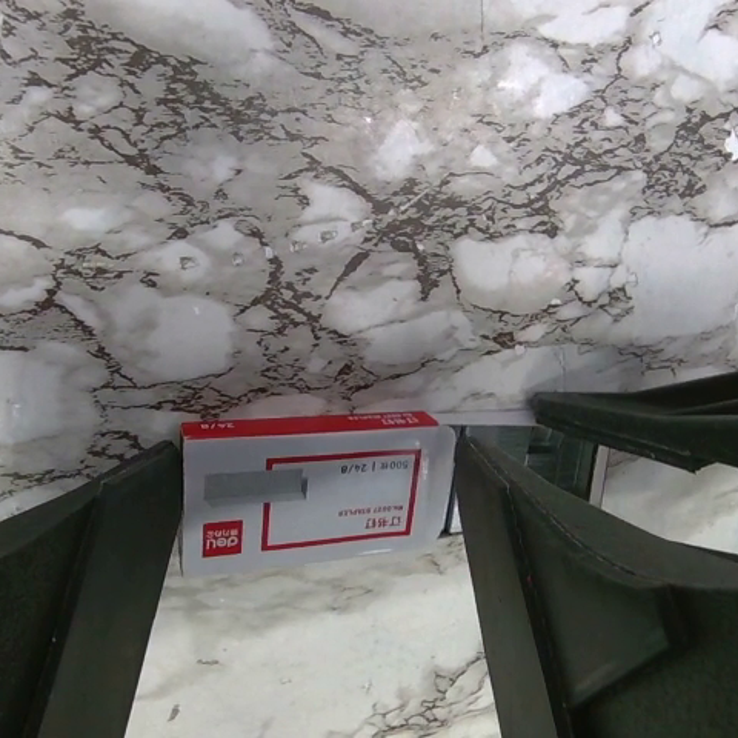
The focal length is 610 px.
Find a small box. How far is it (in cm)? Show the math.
Pixel: (285, 491)
Opposite edges: (313, 416), (320, 561)
Apparent size = √((320 − 313)² + (561 − 416)²) = 145 px
Real size ≈ 3.9 cm
Distance from the camera = focal length × real size / apparent size = 610 × 3.9 / 145 = 16.4 cm
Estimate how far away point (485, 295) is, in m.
0.168
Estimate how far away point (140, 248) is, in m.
0.132
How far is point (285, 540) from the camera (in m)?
0.156
